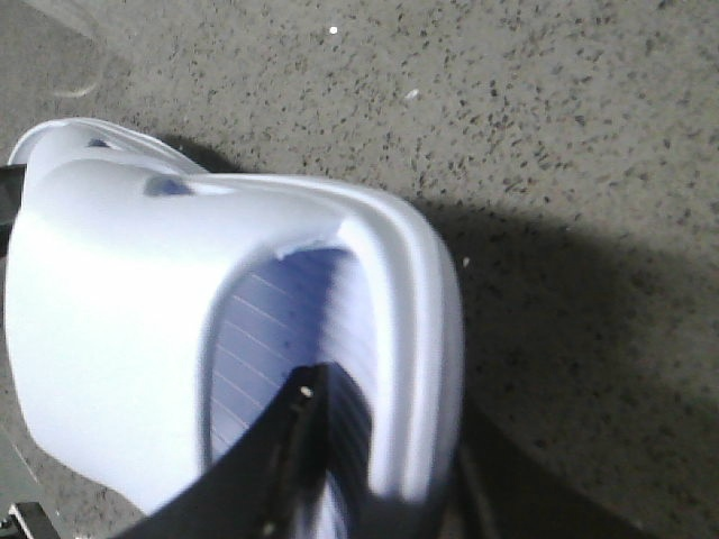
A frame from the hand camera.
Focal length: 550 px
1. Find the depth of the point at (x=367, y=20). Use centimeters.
I'd say 23.3 cm.
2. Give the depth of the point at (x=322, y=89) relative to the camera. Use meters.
Roughly 0.240 m from the viewpoint.
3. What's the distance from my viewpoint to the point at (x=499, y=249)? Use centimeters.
Estimated at 17.1 cm.
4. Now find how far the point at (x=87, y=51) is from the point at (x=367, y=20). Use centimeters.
27.3 cm
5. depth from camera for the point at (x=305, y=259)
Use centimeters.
Close to 12.4 cm.
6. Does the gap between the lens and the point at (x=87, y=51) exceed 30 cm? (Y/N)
Y
